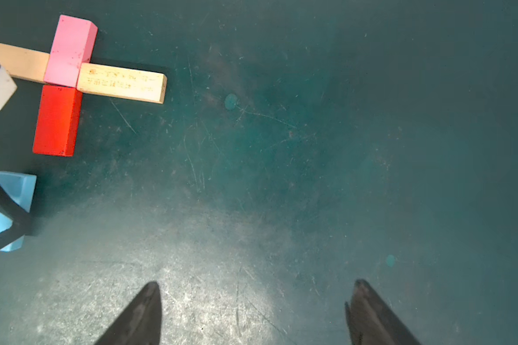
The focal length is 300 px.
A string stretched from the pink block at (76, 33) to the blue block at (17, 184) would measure 5.4 inches.
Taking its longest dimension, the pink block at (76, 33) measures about 2.5 inches.
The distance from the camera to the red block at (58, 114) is 10.7 inches.
